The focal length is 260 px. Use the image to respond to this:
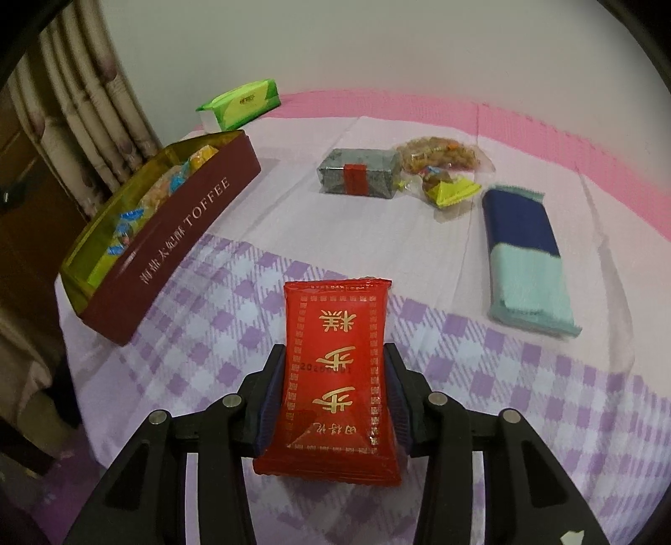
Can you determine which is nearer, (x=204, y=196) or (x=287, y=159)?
(x=204, y=196)

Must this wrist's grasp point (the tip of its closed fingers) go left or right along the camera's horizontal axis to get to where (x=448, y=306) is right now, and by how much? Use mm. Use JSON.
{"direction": "right", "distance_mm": 62}

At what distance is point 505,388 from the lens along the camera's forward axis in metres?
0.101

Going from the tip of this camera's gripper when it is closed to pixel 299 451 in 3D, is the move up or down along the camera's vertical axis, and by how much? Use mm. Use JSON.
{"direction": "down", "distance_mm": 30}

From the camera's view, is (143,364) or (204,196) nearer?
(143,364)

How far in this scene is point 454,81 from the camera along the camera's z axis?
0.942ft

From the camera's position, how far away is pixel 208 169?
190mm

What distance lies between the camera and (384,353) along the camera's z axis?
108 mm

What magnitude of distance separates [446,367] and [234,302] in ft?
0.431

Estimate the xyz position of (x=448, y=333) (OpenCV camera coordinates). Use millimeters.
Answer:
(59, 26, 124)

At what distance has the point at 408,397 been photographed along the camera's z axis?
0.079 m

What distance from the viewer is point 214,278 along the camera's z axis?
0.172m

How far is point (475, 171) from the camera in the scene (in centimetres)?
19.6

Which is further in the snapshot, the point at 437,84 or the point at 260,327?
the point at 437,84

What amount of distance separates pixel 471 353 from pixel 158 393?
188 mm

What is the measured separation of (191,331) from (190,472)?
0.300 feet

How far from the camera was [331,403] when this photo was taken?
98 mm

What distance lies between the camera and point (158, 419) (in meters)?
0.061

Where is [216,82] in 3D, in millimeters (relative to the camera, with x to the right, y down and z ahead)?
(-304, -521, 457)

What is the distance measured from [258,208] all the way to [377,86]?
0.358 metres

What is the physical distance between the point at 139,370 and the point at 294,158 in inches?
9.80

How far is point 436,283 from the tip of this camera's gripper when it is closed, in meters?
0.070

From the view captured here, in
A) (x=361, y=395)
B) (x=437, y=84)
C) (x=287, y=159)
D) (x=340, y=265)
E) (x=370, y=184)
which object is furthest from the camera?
(x=437, y=84)

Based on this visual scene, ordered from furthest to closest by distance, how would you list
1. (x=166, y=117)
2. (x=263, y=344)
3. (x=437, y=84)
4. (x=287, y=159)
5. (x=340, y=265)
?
(x=166, y=117), (x=437, y=84), (x=287, y=159), (x=340, y=265), (x=263, y=344)

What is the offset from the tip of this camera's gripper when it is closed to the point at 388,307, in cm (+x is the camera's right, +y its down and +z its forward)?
(2.8, -2.4, 0.9)

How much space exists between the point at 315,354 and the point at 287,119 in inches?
14.63

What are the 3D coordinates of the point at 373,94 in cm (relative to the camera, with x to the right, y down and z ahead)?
(6.7, -32.5, 35.0)
